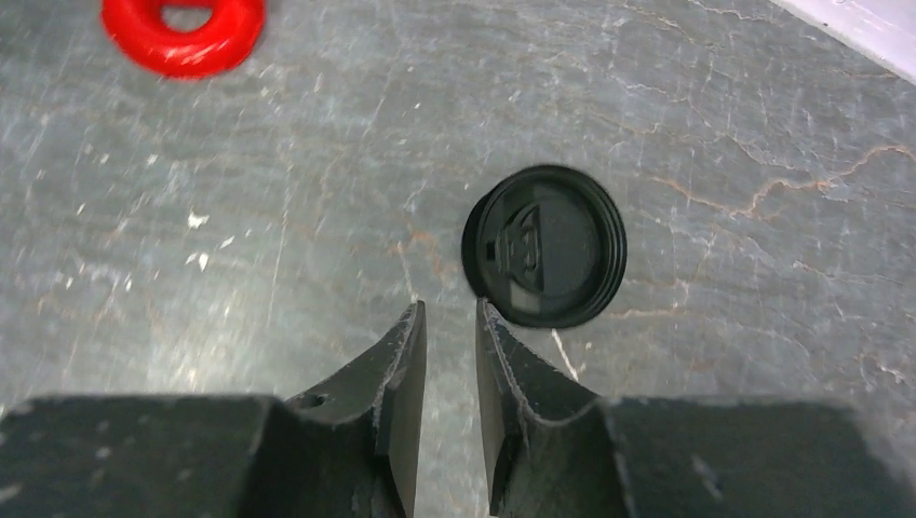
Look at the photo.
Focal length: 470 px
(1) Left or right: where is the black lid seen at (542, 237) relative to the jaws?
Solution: right
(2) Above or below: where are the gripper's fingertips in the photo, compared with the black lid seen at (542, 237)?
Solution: below
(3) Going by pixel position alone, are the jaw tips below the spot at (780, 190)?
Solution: yes
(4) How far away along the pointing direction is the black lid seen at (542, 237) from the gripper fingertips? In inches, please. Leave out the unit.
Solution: 3.9
